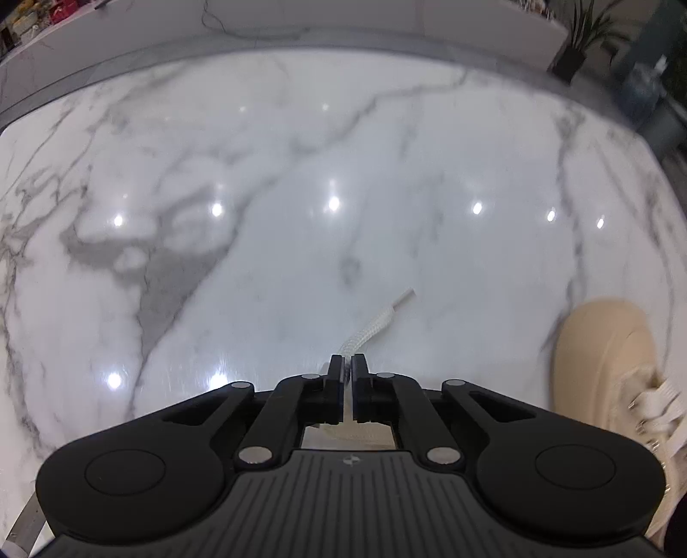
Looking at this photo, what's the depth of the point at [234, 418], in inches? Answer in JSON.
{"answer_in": 3.1}
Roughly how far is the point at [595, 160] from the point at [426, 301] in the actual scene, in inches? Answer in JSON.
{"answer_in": 13.4}
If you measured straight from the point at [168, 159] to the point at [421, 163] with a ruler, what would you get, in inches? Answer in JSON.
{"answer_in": 8.3}
